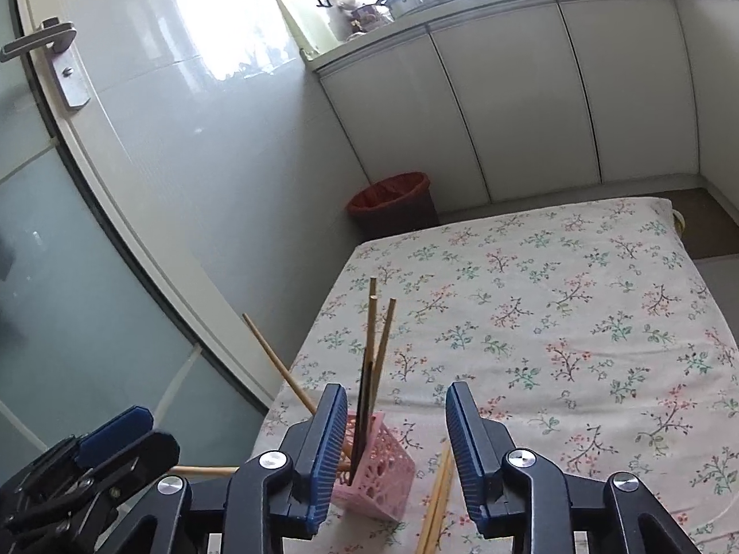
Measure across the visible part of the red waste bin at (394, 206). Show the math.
True size: about 24.0 cm
Edge pixels: (350, 215), (431, 197)
Size in the image = sqrt((431 - 350)^2 + (215 - 197)^2) = 83 px
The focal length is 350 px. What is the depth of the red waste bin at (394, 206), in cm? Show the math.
Distance from the camera = focal length * true size / size in the image = 350 * 24.0 / 83 = 101.2 cm
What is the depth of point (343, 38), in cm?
111.3
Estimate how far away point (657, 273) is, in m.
0.375
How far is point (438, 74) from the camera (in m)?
0.898
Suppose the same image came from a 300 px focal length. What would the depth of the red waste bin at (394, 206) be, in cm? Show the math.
Distance from the camera = focal length * true size / size in the image = 300 * 24.0 / 83 = 86.7 cm
